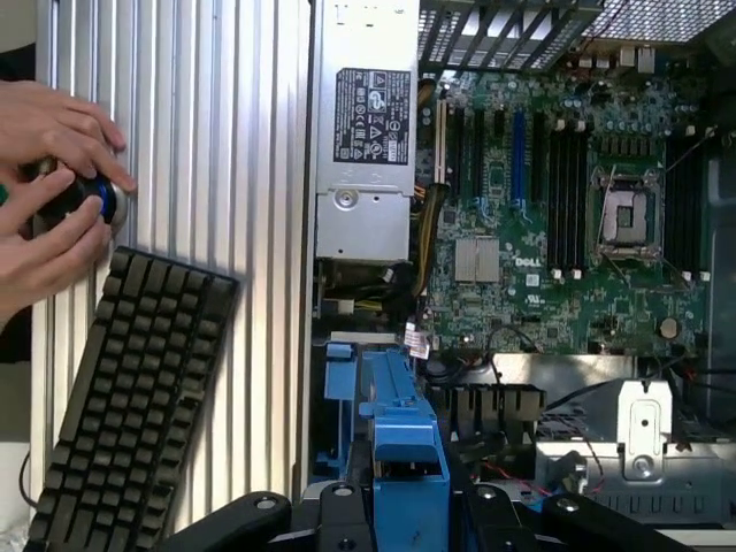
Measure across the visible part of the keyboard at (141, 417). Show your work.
Actual size ≈ 12.1 cm
Edge pixels: (70, 396), (191, 433)
Apparent size = √((191 - 70)² + (433 - 396)²) = 127 px
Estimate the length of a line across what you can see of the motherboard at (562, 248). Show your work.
Actual size ≈ 28.7 cm
Edge pixels: (561, 353), (565, 75)
Apparent size = √((565 - 561)² + (353 - 75)²) = 278 px
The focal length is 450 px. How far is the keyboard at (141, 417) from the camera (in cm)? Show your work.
Depth = focal length · actual size / apparent size = 450 · 12.1 / 127 = 42.9 cm
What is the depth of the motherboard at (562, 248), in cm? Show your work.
Depth = focal length · actual size / apparent size = 450 · 28.7 / 278 = 46.5 cm
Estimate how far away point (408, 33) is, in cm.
30.8
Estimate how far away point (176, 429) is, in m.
0.433
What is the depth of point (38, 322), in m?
0.460
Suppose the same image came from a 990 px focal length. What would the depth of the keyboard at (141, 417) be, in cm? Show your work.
Depth = focal length · actual size / apparent size = 990 · 12.1 / 127 = 94.3 cm
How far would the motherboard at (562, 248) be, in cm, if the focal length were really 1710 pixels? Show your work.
Depth = focal length · actual size / apparent size = 1710 · 28.7 / 278 = 176.5 cm
